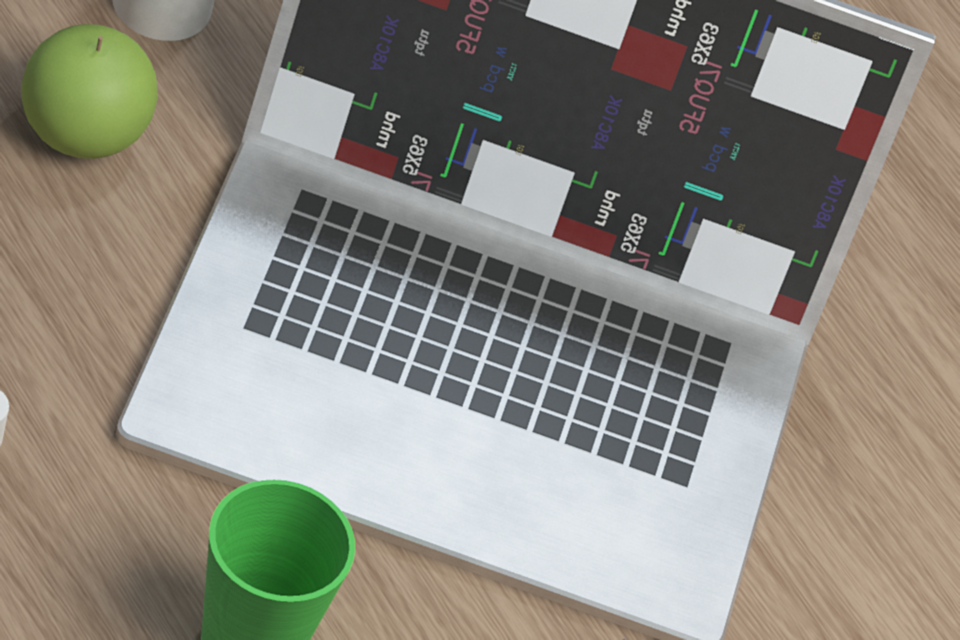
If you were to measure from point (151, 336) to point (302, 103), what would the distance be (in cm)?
17.0

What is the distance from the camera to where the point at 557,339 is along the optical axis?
7.085ft

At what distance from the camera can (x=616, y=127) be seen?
214.8 centimetres

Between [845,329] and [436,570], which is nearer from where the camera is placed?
[436,570]

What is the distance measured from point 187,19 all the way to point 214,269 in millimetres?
184

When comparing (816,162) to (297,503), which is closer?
(297,503)

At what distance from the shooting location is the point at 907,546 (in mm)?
2138

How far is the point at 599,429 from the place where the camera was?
212.7cm

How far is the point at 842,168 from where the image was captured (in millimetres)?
2133

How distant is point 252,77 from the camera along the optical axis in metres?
2.25

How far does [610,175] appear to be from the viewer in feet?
7.11

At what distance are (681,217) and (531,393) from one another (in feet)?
0.45

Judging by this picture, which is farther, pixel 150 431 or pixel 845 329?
pixel 845 329

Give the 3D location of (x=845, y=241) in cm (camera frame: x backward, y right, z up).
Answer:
(-215.9, 20.8, 4.5)

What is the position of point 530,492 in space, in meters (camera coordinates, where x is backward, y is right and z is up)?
(-2.089, 0.028, -0.095)

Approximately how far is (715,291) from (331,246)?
0.22 metres

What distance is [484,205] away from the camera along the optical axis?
2193mm
